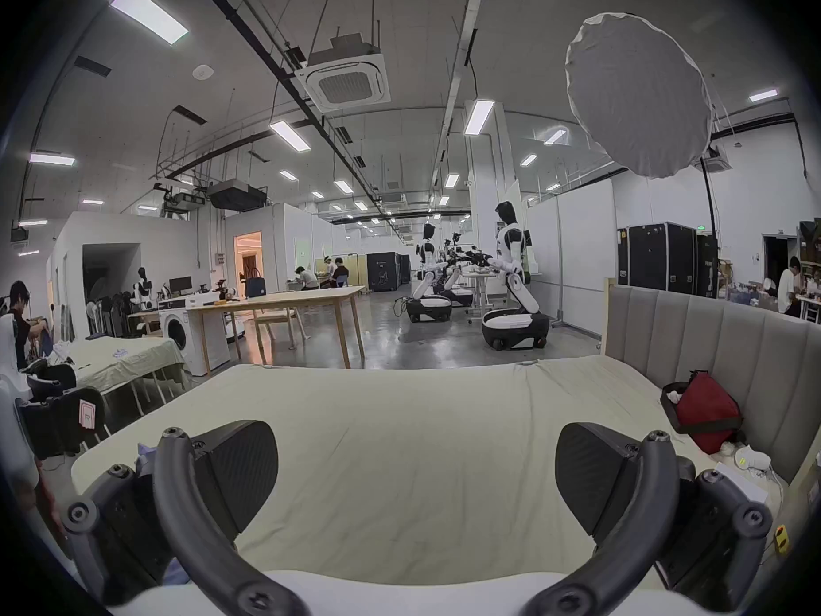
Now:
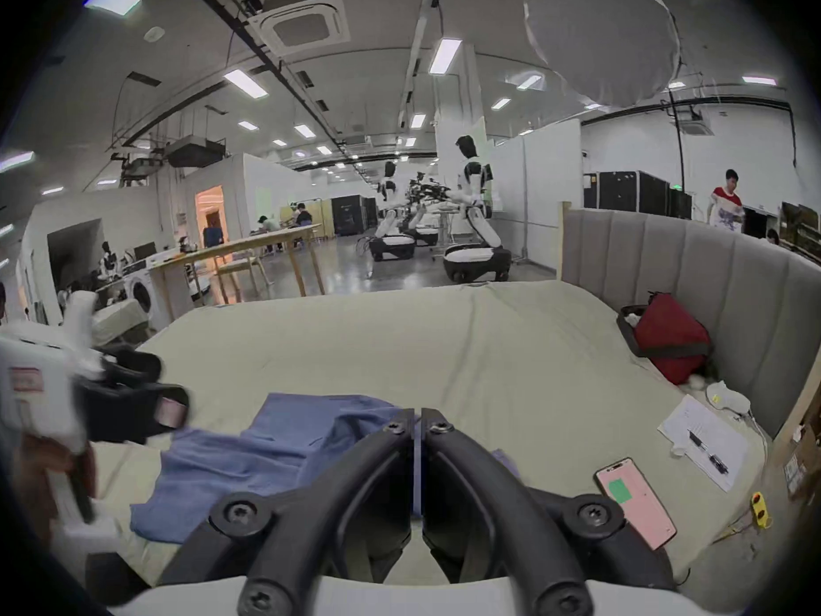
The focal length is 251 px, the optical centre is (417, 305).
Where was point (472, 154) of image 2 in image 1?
[512, 220]
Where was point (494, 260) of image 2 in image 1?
[533, 326]
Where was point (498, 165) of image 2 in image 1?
[534, 229]
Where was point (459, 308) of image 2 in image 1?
[517, 393]
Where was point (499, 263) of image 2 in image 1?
[538, 329]
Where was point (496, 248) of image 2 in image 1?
[535, 314]
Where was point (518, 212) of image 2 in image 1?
[553, 274]
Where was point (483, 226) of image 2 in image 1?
[522, 292]
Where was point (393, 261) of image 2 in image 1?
[430, 323]
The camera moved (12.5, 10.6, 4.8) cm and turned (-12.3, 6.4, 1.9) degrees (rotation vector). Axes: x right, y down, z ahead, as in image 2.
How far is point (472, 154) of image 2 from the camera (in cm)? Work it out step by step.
Match in image 1: (512, 220)
Lens distortion: too large to triangulate
Depth ≈ 221.9 cm
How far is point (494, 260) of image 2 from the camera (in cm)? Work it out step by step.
Match in image 1: (533, 326)
Lens distortion: small
Corrected for the turn = (533, 326) rotated by (12.3, -6.4, -1.9) degrees = (501, 269)
Shift in y = 269 - 260 = 9 px, too small to triangulate
Depth ≈ 242.6 cm
